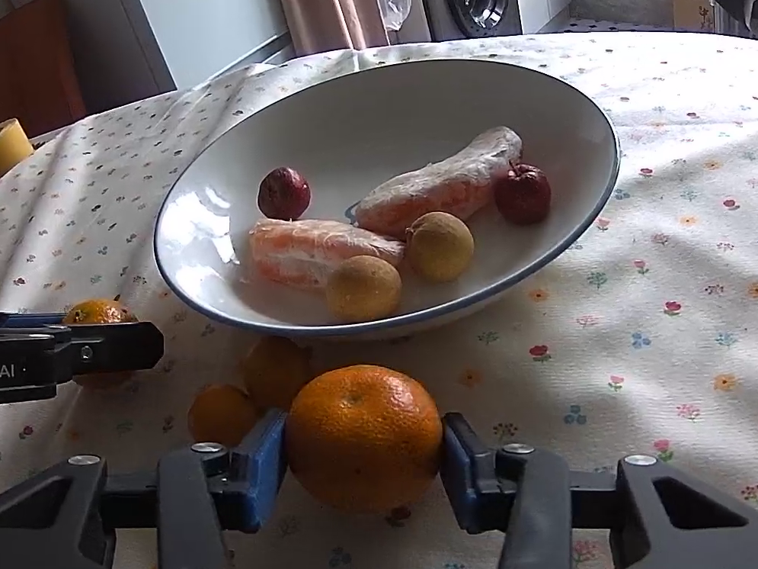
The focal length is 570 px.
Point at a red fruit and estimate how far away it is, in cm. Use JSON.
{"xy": [284, 194], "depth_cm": 26.8}
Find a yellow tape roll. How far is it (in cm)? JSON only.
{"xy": [5, 146], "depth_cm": 47.9}
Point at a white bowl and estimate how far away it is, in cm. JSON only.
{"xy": [360, 129], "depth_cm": 31.2}
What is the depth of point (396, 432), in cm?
11.9
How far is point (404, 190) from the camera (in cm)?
24.1
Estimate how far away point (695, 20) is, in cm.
184.0
